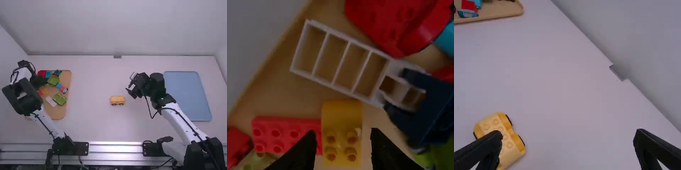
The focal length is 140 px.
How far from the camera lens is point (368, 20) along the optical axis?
9.1 centimetres

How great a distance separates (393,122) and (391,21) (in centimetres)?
6.2

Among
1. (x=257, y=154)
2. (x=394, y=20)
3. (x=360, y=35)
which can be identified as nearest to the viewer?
(x=394, y=20)

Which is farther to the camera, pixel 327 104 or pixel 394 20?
pixel 327 104

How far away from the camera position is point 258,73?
0.117 m

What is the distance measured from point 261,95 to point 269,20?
64 millimetres

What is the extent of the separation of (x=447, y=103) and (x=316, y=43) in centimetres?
9.1

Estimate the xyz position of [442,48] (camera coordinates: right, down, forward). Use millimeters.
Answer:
(73, -26, 98)

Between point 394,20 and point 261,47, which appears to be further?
point 261,47

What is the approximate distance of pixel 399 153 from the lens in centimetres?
6.1

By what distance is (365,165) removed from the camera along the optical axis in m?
0.137

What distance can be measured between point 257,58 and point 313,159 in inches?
3.67

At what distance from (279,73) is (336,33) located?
0.198 feet

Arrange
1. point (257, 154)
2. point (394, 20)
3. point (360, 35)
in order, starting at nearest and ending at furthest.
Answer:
point (394, 20)
point (360, 35)
point (257, 154)

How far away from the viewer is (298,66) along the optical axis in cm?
11.2

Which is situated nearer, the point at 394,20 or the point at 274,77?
the point at 394,20

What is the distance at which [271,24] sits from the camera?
0.111 m

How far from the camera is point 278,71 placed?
4.61 inches

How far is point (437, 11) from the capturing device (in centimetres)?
7.6

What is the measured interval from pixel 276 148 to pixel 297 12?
117 millimetres

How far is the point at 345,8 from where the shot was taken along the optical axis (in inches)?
3.87

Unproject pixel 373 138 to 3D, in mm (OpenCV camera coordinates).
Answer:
(21, 34, 88)

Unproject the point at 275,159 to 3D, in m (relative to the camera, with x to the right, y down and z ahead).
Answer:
(-0.064, 0.074, 0.137)
